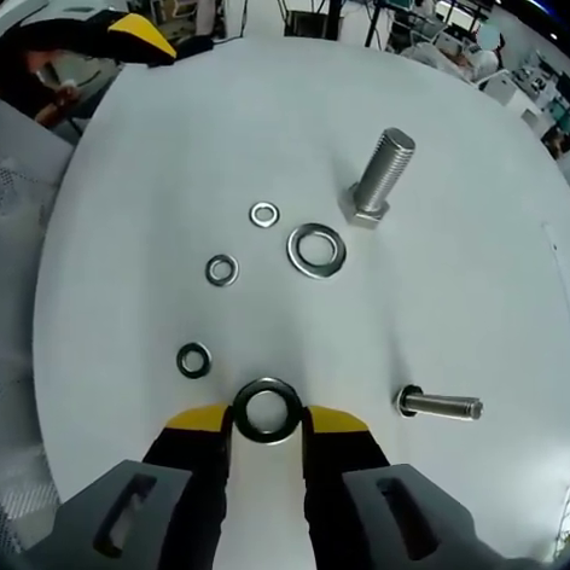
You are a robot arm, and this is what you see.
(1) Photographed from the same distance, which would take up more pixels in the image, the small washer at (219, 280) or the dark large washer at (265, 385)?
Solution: the dark large washer
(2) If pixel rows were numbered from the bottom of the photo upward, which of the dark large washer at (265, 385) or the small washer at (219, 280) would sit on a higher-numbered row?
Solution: the small washer
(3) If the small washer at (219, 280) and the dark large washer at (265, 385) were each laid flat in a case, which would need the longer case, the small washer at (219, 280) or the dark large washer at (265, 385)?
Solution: the dark large washer
